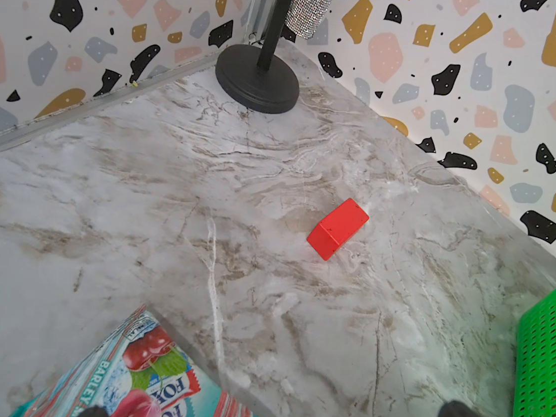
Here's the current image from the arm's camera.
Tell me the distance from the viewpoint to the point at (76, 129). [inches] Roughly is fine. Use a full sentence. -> The depth of the point at (76, 129) is 12 inches.
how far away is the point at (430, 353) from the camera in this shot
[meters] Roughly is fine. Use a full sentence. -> Looking through the camera, the point at (430, 353) is about 0.30 meters away.
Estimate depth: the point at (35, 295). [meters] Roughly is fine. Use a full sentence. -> The range from the camera to the point at (35, 295) is 0.22 meters.
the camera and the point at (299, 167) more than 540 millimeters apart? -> nope
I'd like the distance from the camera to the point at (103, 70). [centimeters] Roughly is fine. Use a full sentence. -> The point at (103, 70) appears at a camera distance of 39 centimeters.
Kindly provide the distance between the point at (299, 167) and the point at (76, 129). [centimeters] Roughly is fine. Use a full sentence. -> The point at (76, 129) lies at a distance from the point at (299, 167) of about 22 centimeters.
